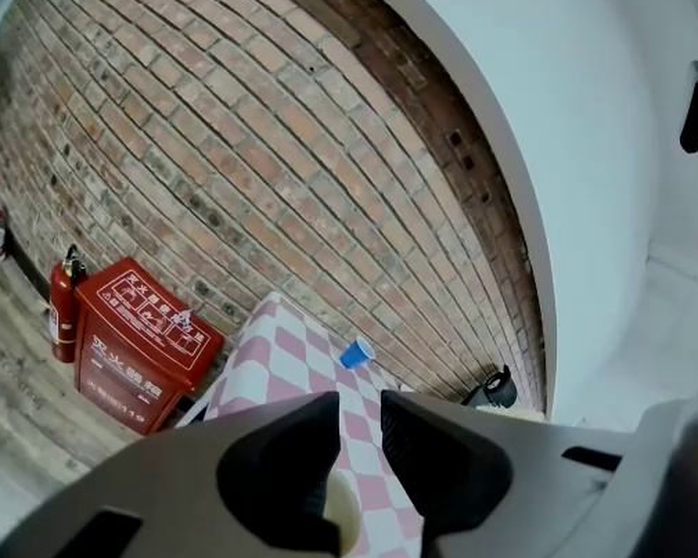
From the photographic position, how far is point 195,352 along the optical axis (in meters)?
0.455

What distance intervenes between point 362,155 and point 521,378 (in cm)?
162.2

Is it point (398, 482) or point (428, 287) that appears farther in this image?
point (428, 287)

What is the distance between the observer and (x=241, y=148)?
1.375 feet

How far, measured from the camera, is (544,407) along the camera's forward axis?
1628 mm

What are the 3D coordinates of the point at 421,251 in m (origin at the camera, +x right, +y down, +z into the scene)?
(0.212, -0.083, 0.593)

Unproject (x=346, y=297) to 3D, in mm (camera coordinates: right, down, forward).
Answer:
(-6, 52, 608)

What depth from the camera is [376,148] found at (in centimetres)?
46.8

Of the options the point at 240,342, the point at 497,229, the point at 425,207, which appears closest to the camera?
the point at 240,342

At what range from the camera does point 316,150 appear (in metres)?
0.450

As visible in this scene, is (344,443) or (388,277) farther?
(388,277)

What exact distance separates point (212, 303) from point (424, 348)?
742 millimetres

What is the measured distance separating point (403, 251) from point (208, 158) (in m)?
0.553

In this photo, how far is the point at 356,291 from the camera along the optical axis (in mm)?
607

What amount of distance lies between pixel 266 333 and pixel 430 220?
0.506m

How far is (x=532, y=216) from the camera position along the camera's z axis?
48.3 centimetres

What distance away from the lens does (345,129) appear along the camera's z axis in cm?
44.1
